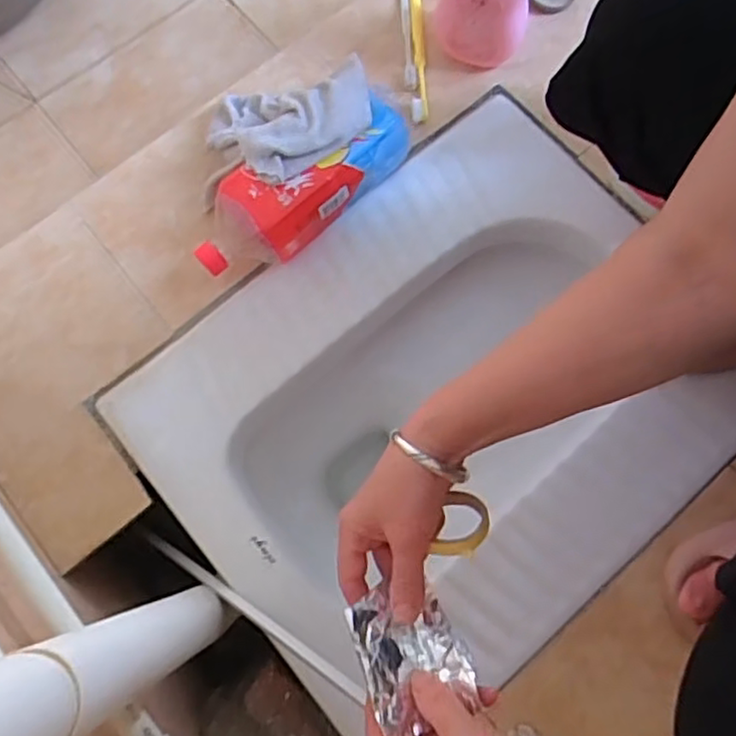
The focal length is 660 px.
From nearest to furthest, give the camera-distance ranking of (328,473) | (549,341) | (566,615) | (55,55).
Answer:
(549,341) → (566,615) → (328,473) → (55,55)

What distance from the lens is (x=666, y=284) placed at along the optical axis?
1.105 feet

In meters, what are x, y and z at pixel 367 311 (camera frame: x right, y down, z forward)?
(-0.001, -0.054, 0.629)

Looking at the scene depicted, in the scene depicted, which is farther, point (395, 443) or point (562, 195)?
point (562, 195)

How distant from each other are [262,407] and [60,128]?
557 millimetres

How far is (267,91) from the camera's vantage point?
0.702m

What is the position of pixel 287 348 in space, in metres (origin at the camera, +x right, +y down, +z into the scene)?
(-0.075, -0.019, 0.617)

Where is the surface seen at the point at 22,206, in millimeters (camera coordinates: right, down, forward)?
(-461, -216, 879)

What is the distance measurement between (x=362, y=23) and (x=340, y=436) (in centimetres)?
45.1

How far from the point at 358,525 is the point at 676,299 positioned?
0.222 m

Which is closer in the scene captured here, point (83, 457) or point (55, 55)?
point (83, 457)

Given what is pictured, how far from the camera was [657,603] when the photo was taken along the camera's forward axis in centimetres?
54.8

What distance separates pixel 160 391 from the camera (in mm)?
608

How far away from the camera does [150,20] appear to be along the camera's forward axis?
958mm

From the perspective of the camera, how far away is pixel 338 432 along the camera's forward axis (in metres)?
0.718

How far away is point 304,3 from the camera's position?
0.943m

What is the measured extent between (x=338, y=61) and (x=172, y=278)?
29.8 centimetres

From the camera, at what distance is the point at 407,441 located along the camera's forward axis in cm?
39.3

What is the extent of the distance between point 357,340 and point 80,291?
27.1cm

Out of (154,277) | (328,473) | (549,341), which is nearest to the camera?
(549,341)

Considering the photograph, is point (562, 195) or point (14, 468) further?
point (562, 195)

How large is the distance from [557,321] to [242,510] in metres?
0.347

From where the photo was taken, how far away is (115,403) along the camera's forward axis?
23.91 inches
